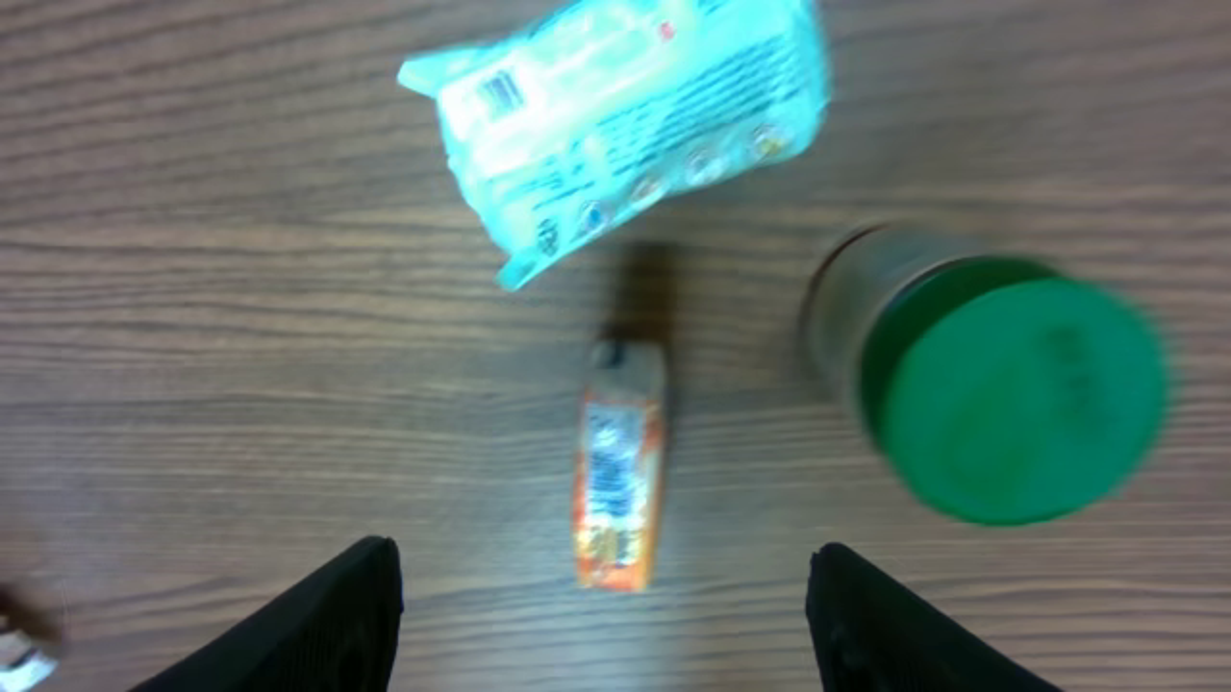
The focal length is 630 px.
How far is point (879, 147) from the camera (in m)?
0.21
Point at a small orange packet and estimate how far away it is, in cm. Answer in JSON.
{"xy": [622, 441], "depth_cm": 18.7}
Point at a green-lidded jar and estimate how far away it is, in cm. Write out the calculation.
Pixel: (989, 362)
Endpoints: (923, 498), (1031, 257)
Apparent size = sqrt((1031 - 923)^2 + (498 - 257)^2) = 264 px
Real size ≈ 6.5 cm
Depth = focal length * real size / apparent size = 630 * 6.5 / 264 = 15.5 cm
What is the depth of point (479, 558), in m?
0.28
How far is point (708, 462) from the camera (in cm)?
25.2
